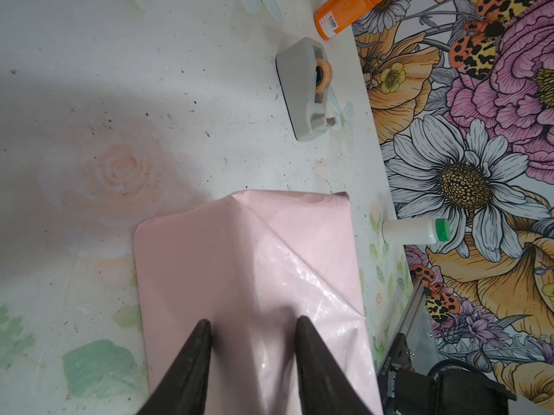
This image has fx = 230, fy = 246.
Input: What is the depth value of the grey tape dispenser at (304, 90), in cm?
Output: Its depth is about 31.1 cm.
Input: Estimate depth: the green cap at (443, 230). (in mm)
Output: Maybe 465 mm.
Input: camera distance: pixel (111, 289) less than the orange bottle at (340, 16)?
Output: Yes
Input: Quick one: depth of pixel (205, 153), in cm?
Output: Roughly 22.4 cm from the viewpoint.
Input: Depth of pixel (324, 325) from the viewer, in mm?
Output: Close to 103 mm.
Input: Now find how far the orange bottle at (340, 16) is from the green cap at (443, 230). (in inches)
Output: My estimate is 15.8 in.
